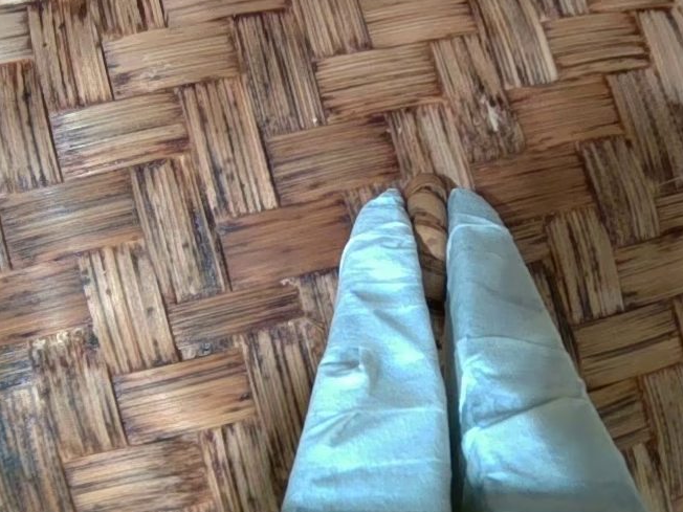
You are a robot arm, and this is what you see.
| depth at the point at <387, 30> | 15.7 centimetres |
| depth at the point at <619, 117> | 16.3 centimetres |
| depth at the point at <137, 37> | 15.0 centimetres |
